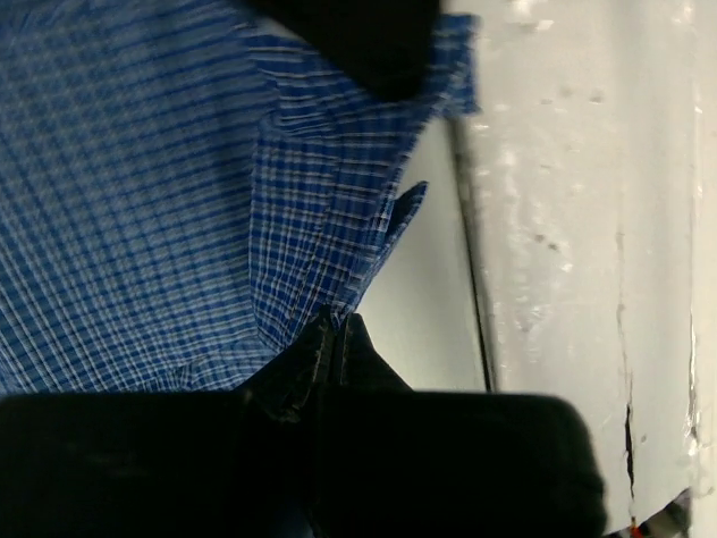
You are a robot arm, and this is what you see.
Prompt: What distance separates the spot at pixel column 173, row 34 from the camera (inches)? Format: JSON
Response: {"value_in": 7.8}

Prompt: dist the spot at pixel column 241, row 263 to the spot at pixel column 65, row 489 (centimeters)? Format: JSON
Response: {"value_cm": 20.7}

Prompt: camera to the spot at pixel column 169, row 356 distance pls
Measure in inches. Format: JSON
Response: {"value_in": 9.4}

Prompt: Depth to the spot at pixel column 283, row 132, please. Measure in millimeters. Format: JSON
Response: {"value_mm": 203}

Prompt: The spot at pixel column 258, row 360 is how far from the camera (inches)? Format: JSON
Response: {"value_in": 9.8}

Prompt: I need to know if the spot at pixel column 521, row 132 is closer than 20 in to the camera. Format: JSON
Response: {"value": true}

